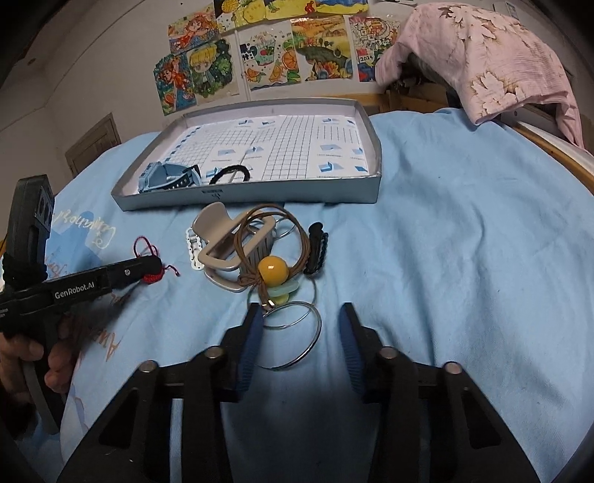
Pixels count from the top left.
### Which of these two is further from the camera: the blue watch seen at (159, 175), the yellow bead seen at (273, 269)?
blue watch

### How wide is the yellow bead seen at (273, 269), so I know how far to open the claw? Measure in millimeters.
15

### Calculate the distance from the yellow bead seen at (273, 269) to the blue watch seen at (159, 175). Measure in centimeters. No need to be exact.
23

